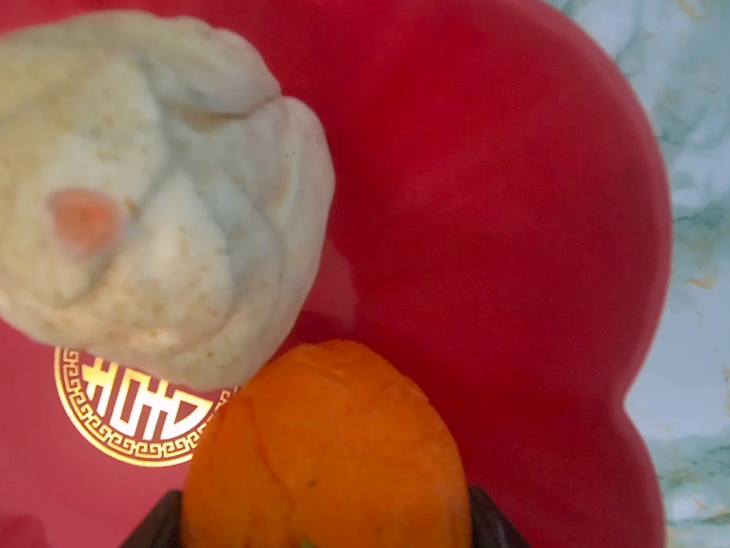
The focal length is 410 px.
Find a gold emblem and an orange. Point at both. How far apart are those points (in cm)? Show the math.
Gold emblem: at (136, 417), depth ≈ 13.1 cm
Orange: at (329, 512), depth ≈ 7.1 cm
Difference across the image ≈ 6.0 cm
Depth difference = 13.1 - 7.1 = 6.0 cm
Total distance = √(difference across the image² + depth difference²) = √(6.0² + 6.0²) = 8.5 cm
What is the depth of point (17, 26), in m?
0.10
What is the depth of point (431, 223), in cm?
10.9
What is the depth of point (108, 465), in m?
0.13
